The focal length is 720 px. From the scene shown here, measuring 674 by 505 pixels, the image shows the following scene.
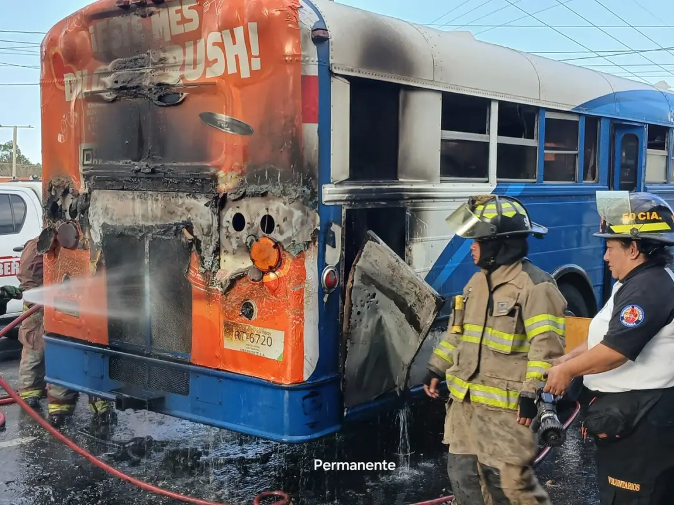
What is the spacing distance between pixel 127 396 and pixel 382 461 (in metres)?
1.92

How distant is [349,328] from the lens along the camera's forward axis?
14.2ft

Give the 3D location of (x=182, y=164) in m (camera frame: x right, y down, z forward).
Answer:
(-1.00, -0.57, 4.63)

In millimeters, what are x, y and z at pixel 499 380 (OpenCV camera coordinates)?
(773, 609, 3440)

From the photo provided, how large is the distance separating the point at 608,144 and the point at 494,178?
2.01 meters

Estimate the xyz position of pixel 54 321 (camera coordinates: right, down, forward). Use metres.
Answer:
(-2.16, 0.53, 5.44)

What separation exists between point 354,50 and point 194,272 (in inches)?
67.1

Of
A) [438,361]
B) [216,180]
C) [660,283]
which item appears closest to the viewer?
[660,283]

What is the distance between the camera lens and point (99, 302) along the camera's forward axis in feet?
16.7

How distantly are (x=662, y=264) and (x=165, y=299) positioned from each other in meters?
3.05

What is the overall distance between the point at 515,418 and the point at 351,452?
234 cm

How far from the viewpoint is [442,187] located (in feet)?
16.6

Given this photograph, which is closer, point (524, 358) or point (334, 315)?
point (524, 358)

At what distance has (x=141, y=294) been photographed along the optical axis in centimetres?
489

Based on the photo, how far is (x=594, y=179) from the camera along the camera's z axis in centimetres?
691

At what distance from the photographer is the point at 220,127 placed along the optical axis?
14.5 feet

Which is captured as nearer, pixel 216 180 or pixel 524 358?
pixel 524 358

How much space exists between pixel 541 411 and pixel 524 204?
310 centimetres

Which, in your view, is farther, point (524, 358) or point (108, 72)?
point (108, 72)

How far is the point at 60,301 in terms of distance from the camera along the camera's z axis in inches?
211

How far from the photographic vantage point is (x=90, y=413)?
6.35 m

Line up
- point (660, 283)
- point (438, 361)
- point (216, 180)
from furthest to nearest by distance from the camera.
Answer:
1. point (216, 180)
2. point (438, 361)
3. point (660, 283)

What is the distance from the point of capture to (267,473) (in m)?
5.09
